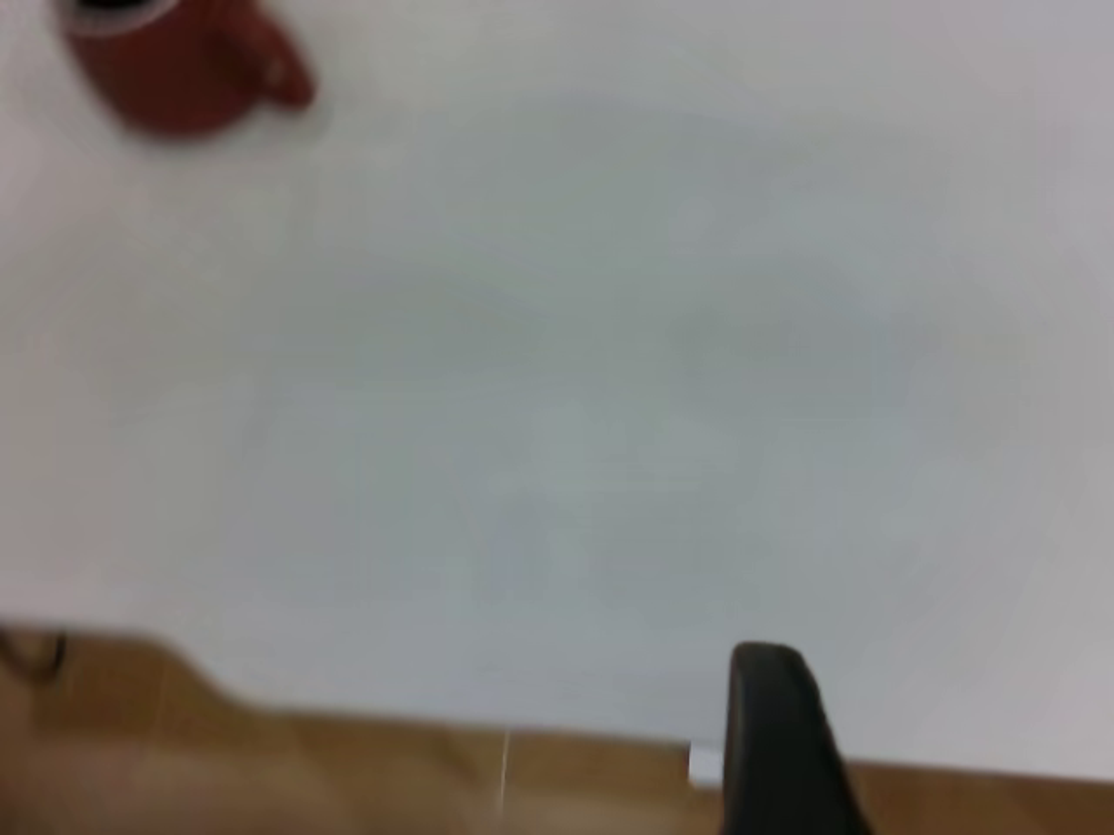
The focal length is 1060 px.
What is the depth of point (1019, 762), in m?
0.445
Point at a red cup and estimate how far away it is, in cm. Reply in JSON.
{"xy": [183, 79], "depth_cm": 48.8}
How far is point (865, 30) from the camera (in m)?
0.554
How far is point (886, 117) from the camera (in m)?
0.539
